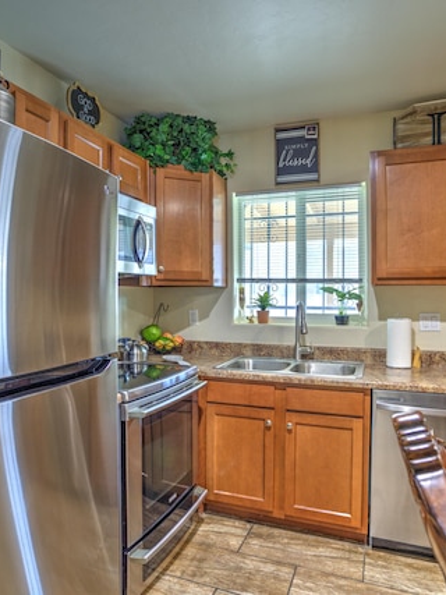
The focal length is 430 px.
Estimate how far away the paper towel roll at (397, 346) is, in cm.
258.8
